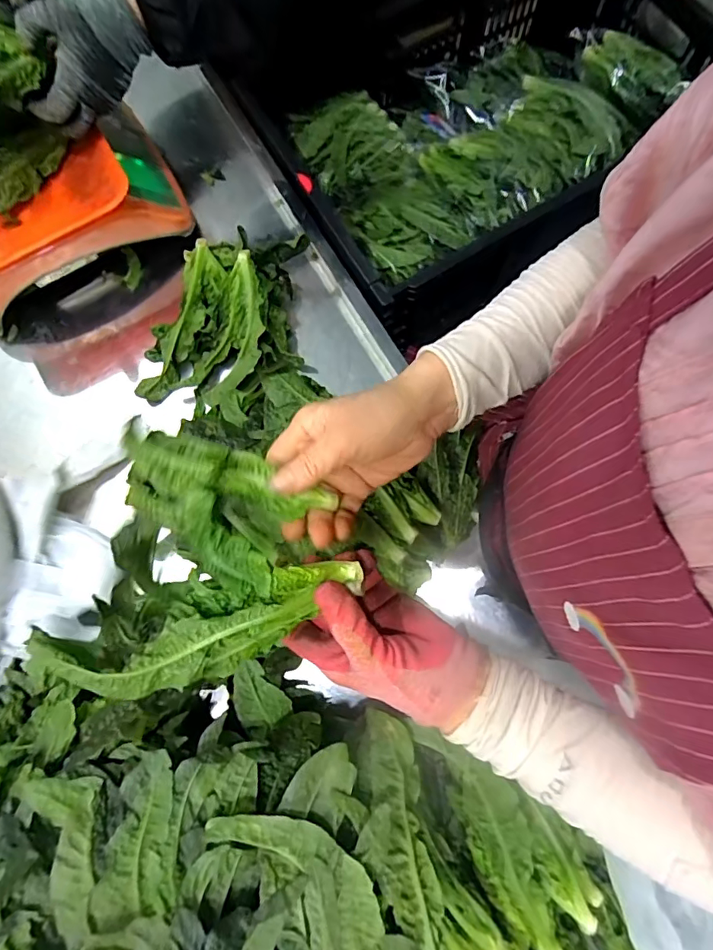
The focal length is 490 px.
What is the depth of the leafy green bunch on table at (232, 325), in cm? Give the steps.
Opposite edges: (241, 228), (203, 403)
Physical size ≈ 20.5 cm
Apparent size = sqrt((241 - 203)^2 + (403 - 228)^2) = 179 px
Distance from the camera = focal length * physical size / apparent size = 490 * 20.5 / 179 = 56.1 cm
